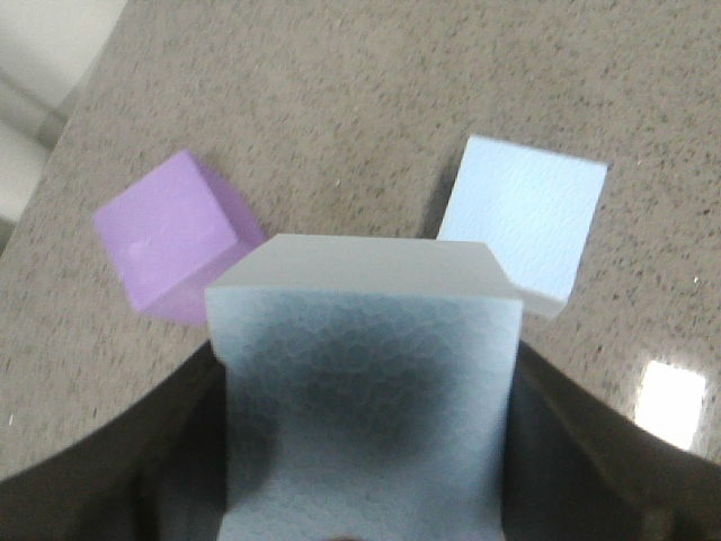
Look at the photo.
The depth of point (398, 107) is 13 in.
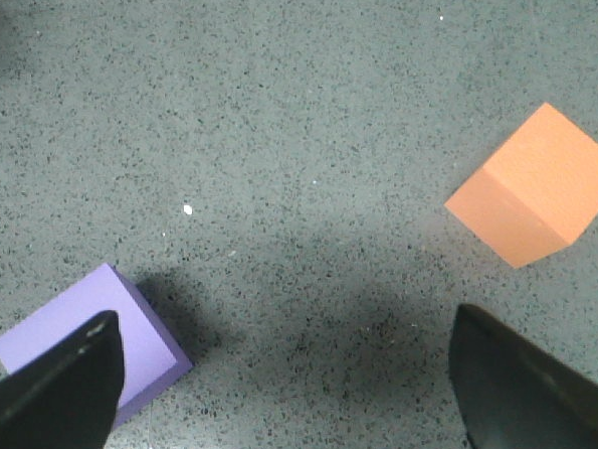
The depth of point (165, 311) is 12 in.
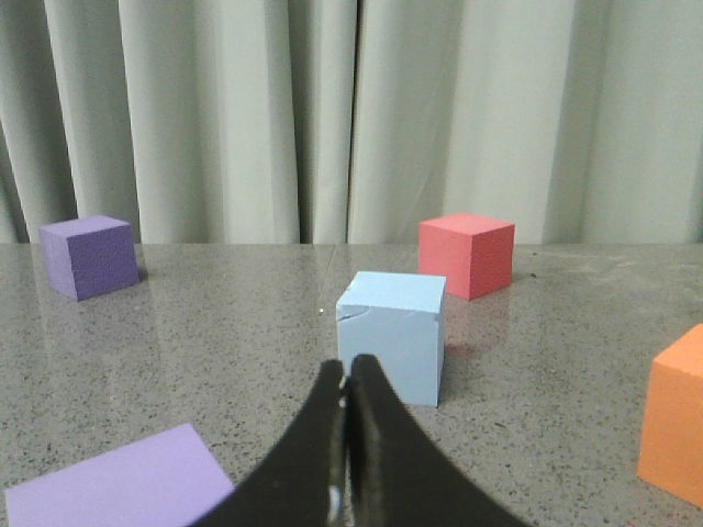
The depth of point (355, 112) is 24 in.
